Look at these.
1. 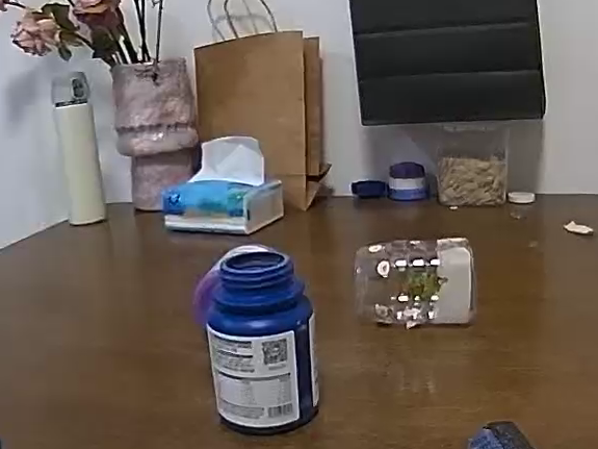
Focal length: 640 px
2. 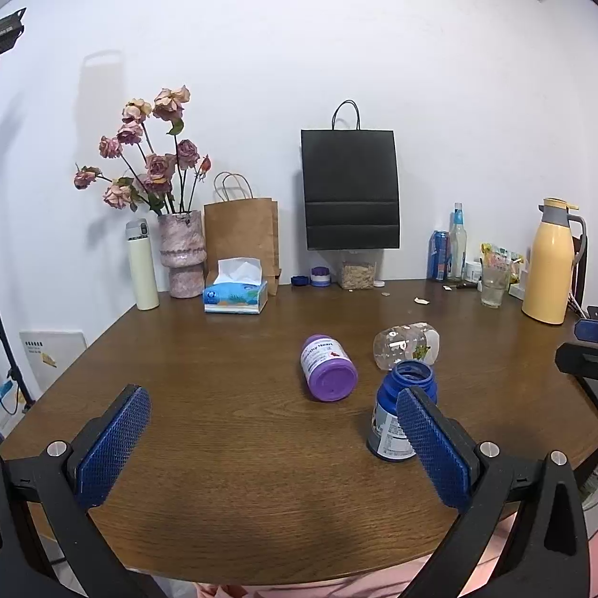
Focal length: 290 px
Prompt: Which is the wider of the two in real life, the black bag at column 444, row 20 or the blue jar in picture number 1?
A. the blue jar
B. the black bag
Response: B

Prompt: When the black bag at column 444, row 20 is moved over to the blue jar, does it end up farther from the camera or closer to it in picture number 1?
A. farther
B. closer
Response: B

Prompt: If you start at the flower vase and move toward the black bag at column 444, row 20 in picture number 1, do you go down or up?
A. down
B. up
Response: B

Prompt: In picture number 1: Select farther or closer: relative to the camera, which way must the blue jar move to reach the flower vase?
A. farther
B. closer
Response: A

